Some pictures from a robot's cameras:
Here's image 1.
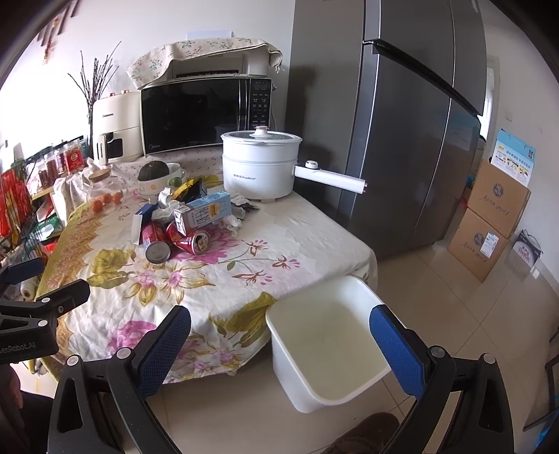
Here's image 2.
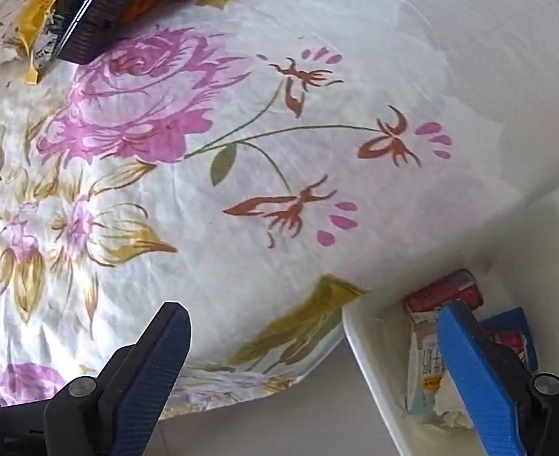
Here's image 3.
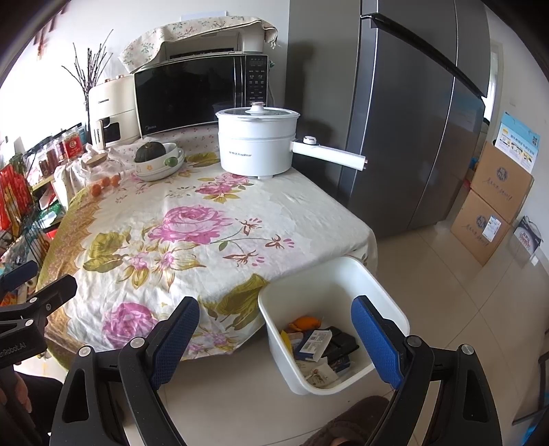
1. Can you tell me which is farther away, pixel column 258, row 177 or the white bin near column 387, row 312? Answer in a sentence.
Out of pixel column 258, row 177 and the white bin near column 387, row 312, the one further from the camera is pixel column 258, row 177.
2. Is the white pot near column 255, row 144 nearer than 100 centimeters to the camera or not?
Yes.
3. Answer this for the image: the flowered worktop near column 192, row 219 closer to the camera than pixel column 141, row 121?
Yes.
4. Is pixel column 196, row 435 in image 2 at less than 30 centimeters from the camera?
No.
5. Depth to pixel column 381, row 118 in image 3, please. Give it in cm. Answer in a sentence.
Seen from the camera, pixel column 381, row 118 in image 3 lies at a depth of 44 centimeters.
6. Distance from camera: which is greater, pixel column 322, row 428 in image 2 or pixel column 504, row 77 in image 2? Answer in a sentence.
Of the pair pixel column 322, row 428 in image 2 and pixel column 504, row 77 in image 2, the one farther out is pixel column 322, row 428 in image 2.
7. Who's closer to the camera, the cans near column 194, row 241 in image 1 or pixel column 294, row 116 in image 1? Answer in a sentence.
In the comparison between the cans near column 194, row 241 in image 1 and pixel column 294, row 116 in image 1, the closer to the camera is the cans near column 194, row 241 in image 1.
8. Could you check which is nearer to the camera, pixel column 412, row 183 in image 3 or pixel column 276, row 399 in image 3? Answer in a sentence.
In the depth comparison of pixel column 412, row 183 in image 3 and pixel column 276, row 399 in image 3, the closer one is pixel column 276, row 399 in image 3.
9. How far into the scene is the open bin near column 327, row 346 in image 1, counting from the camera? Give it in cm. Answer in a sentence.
The open bin near column 327, row 346 in image 1 has a depth from the camera of 54 centimeters.
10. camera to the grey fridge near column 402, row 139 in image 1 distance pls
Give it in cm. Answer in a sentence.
The range from the camera to the grey fridge near column 402, row 139 in image 1 is 52 centimeters.
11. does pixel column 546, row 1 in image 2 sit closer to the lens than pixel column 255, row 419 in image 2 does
Yes.
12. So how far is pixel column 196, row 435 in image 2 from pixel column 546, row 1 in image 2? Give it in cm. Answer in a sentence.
The segment joining pixel column 196, row 435 in image 2 and pixel column 546, row 1 in image 2 has a length of 61 centimeters.
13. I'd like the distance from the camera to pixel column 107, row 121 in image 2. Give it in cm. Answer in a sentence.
From where the picture was taken, pixel column 107, row 121 in image 2 is about 25 centimeters away.
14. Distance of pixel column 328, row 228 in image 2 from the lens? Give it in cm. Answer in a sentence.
The distance from the camera to pixel column 328, row 228 in image 2 comes out to 19 centimeters.
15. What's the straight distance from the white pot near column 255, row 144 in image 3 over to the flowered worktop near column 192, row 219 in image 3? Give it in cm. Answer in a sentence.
The white pot near column 255, row 144 in image 3 and the flowered worktop near column 192, row 219 in image 3 are 24 centimeters apart.
